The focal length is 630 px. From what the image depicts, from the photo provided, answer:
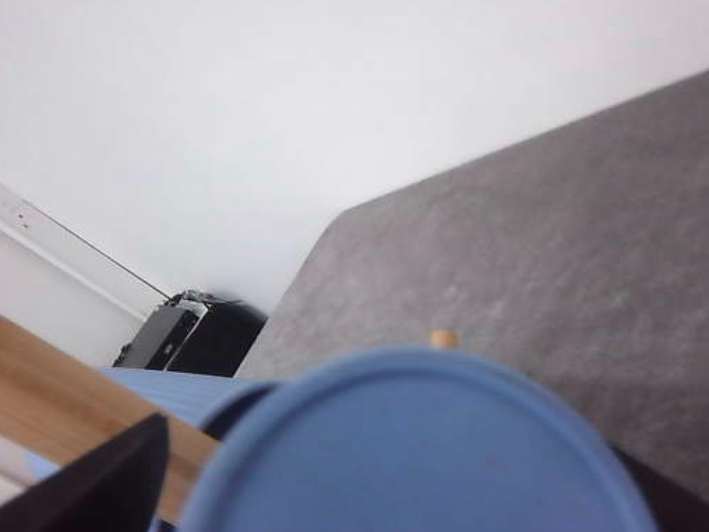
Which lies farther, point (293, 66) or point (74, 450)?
point (293, 66)

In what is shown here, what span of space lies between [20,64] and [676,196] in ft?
3.43

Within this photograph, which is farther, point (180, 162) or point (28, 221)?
point (28, 221)

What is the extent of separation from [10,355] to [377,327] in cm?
56.1

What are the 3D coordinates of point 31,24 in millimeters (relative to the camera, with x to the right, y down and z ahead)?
(-474, -354, 940)

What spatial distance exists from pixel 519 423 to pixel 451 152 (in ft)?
2.26

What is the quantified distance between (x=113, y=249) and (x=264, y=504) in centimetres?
168.4

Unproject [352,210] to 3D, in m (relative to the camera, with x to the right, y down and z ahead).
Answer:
(-0.003, -0.087, 0.987)

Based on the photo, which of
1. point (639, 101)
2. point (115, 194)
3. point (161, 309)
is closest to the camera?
point (639, 101)

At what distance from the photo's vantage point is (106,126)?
43.66 inches

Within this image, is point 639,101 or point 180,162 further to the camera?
point 180,162

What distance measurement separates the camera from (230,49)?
0.78m

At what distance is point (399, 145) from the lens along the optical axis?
784mm

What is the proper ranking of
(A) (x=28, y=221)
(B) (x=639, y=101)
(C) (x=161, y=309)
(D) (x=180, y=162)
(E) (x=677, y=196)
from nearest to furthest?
(E) (x=677, y=196) → (B) (x=639, y=101) → (D) (x=180, y=162) → (A) (x=28, y=221) → (C) (x=161, y=309)

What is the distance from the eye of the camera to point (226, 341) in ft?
5.62

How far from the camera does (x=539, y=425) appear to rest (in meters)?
0.09

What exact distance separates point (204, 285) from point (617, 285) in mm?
1201

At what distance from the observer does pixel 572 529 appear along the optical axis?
82mm

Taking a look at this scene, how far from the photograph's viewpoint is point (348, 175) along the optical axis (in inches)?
34.87

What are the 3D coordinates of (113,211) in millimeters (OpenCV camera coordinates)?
(-545, -123, 1436)

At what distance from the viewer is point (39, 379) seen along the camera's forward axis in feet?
0.41

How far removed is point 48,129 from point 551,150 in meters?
1.03

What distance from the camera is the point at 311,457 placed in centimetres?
8.6
